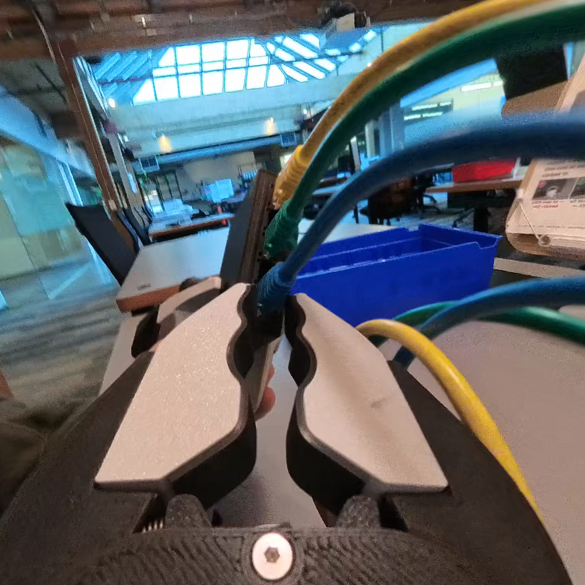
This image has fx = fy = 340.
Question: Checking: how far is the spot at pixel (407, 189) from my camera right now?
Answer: Approximately 389.6 centimetres

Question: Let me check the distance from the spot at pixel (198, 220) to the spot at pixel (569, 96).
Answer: Approximately 309.8 centimetres

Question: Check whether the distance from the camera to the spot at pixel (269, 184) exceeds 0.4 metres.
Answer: No

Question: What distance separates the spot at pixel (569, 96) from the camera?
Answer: Approximately 43.8 centimetres

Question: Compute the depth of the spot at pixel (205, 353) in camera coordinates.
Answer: Approximately 9.2 centimetres

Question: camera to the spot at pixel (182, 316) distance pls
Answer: Approximately 18.3 centimetres

